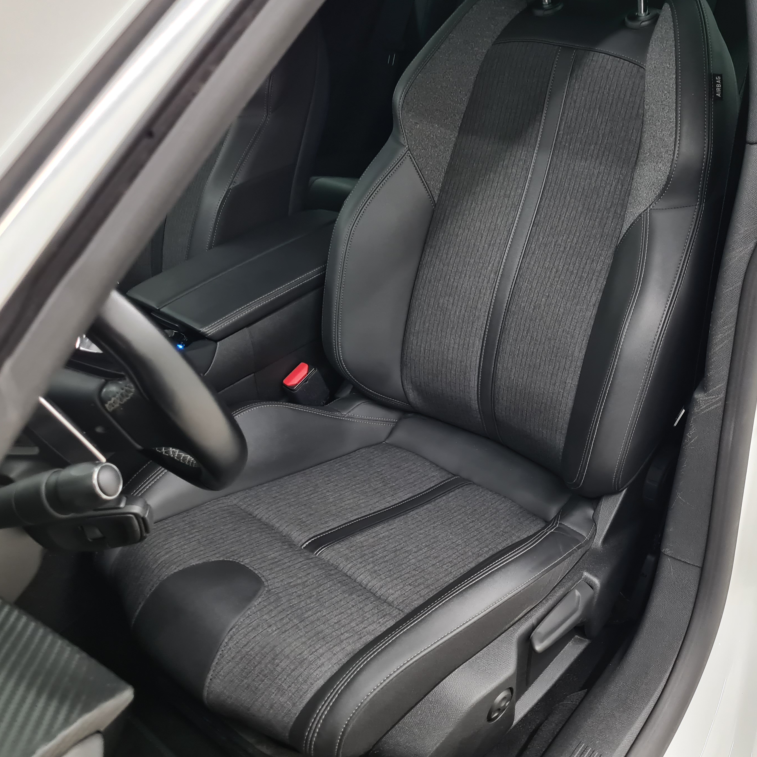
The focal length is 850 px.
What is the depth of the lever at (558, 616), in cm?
101.2
